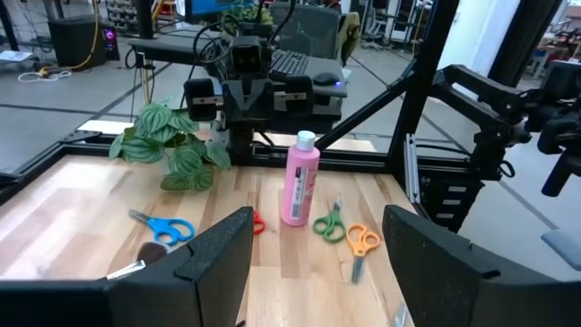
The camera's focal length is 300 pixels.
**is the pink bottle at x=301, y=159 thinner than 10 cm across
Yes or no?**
Yes.

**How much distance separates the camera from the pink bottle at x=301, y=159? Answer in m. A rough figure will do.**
0.45 m.

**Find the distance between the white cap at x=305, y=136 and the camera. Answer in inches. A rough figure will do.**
17 in.

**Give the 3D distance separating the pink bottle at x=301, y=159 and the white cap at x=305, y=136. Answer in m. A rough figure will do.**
0.03 m.

